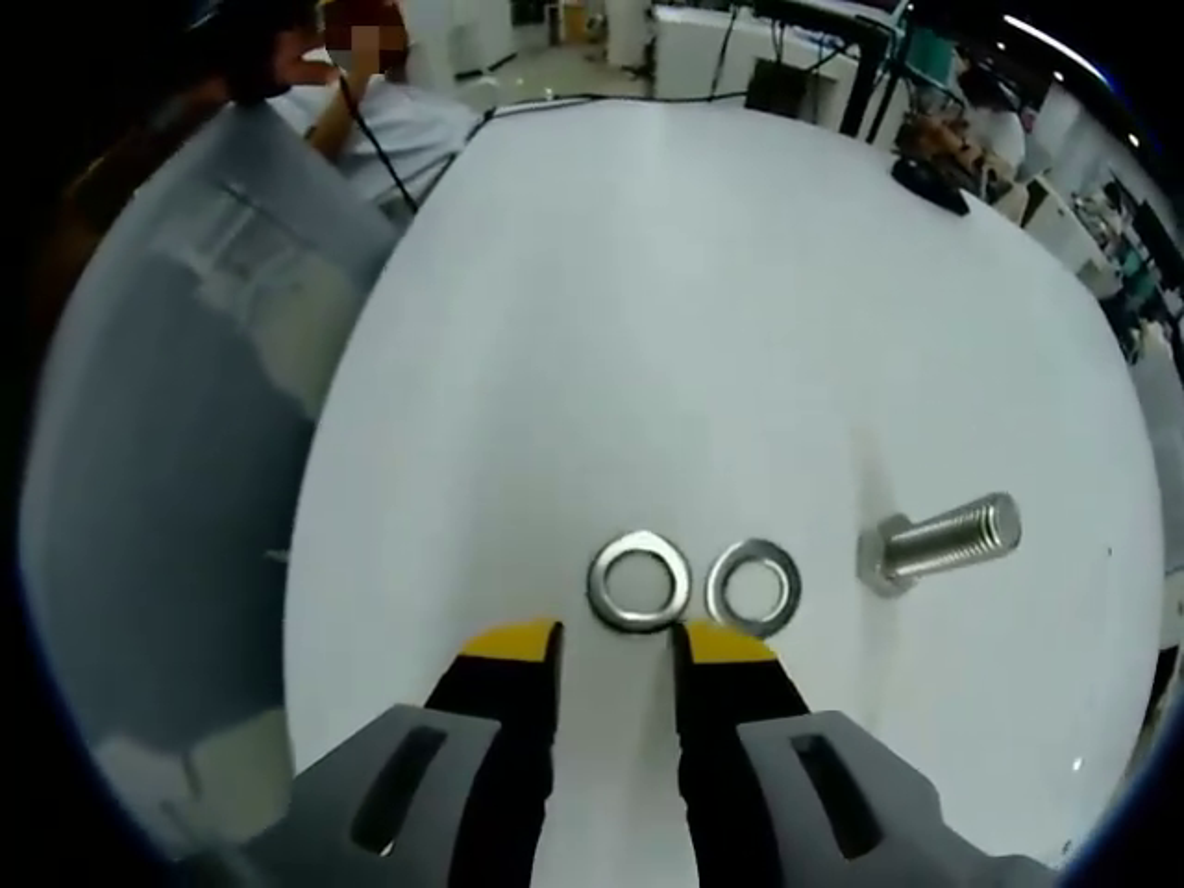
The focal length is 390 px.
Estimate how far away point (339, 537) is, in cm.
13.5
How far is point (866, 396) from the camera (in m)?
0.15
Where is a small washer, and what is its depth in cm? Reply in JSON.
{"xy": [635, 544], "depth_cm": 12.9}
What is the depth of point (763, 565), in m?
0.13
